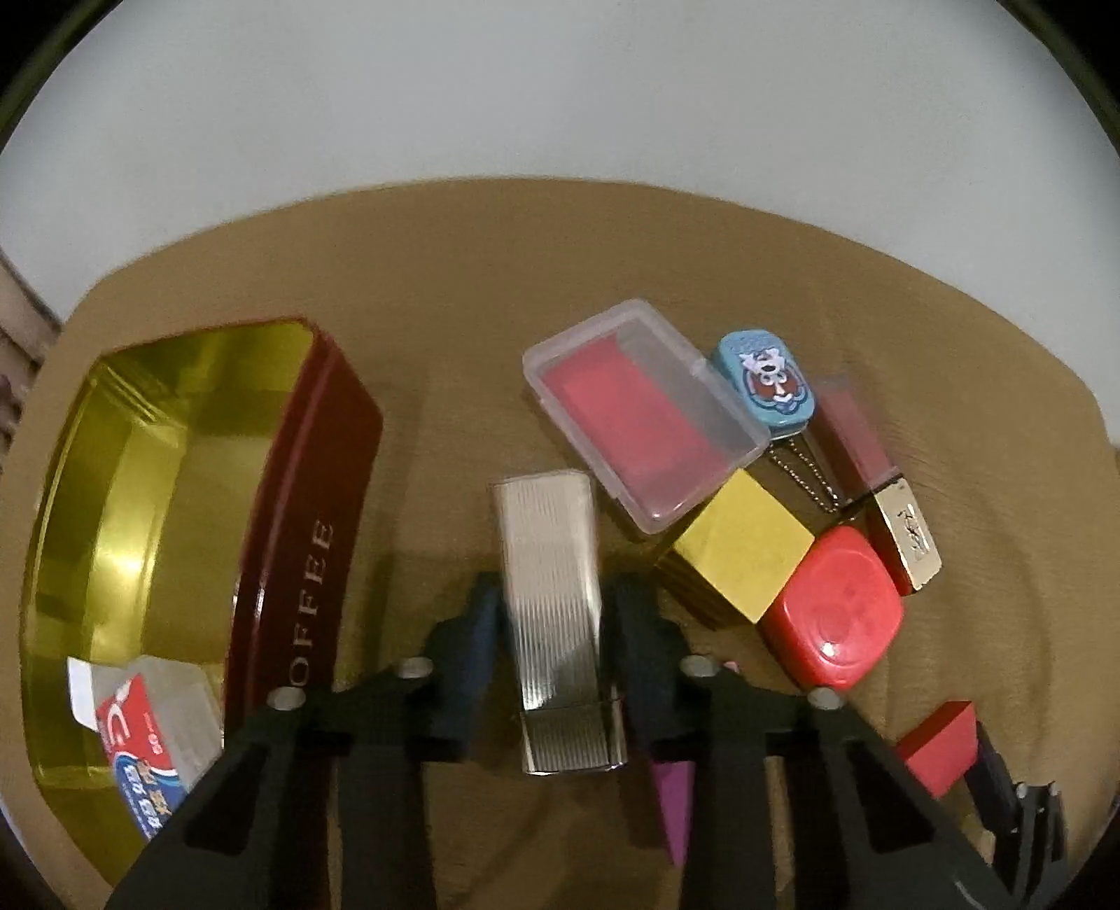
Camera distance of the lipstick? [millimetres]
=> 120 mm
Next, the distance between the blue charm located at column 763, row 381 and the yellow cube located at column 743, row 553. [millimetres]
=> 63 mm
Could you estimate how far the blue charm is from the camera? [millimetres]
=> 131 mm
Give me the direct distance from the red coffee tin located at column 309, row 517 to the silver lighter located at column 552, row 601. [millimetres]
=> 68 mm
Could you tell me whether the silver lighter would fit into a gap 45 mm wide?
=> yes
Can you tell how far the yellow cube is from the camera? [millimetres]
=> 101 mm
